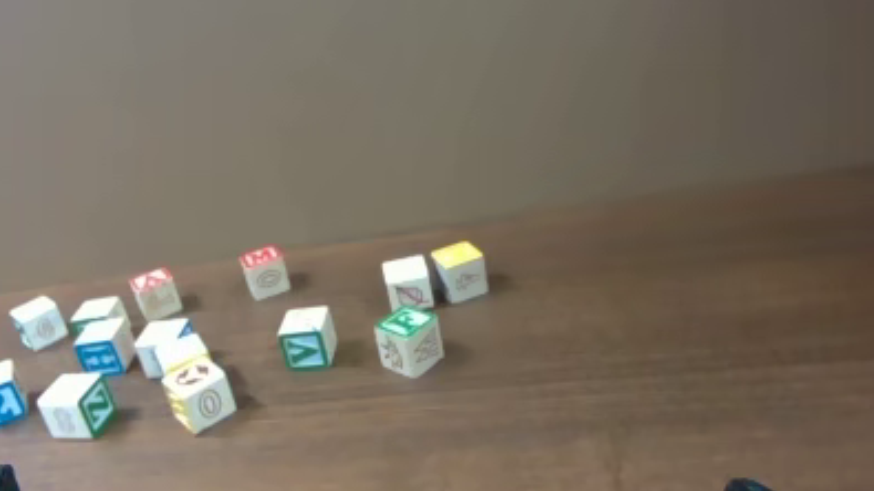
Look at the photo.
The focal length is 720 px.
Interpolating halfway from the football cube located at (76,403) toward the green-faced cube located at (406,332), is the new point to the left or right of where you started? Right
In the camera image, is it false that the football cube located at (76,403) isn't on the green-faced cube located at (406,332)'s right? No
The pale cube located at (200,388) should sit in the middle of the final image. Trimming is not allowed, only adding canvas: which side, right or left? Left
